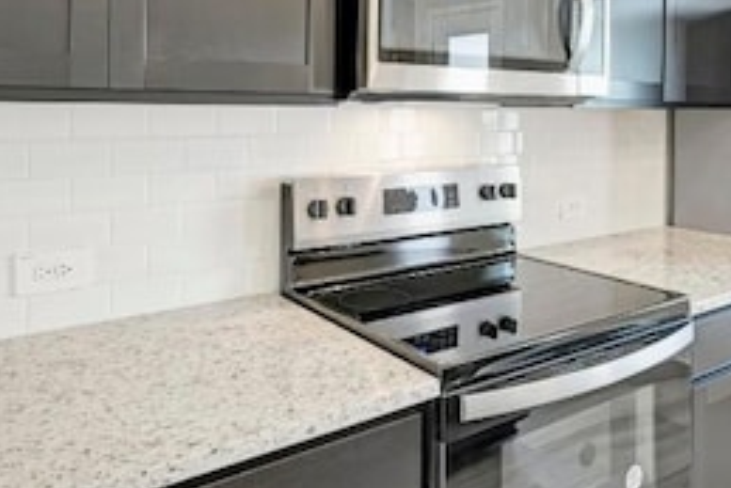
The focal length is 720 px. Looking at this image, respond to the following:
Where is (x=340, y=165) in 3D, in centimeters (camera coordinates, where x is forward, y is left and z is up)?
(192, 6, 23)

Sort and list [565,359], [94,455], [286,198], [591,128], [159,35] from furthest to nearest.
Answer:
1. [591,128]
2. [286,198]
3. [565,359]
4. [159,35]
5. [94,455]

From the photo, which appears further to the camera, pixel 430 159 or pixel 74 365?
pixel 430 159

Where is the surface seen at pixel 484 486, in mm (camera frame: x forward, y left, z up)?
(1429, -223, -424)

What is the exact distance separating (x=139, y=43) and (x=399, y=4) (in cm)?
55

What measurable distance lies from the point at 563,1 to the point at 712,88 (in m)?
0.93

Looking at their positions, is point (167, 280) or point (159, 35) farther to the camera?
point (167, 280)

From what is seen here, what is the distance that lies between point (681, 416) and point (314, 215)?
1.00 m

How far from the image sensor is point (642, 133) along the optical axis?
268 cm

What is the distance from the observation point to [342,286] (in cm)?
189

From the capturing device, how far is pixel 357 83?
148cm

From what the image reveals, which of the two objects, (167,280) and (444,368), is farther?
(167,280)

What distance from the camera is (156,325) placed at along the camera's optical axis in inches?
63.1

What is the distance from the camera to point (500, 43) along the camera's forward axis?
1.67 metres

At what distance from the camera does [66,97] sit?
121 cm

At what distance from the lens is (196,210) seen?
171cm

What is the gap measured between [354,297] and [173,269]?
0.43 meters

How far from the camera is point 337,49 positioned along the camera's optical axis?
149cm

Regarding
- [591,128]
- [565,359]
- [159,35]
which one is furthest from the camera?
[591,128]

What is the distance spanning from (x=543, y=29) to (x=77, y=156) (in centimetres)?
114

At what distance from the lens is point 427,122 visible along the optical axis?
6.77 feet

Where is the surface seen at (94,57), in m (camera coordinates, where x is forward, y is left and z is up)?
(1.20, 0.46, 0.33)

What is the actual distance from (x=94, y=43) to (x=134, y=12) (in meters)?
0.09
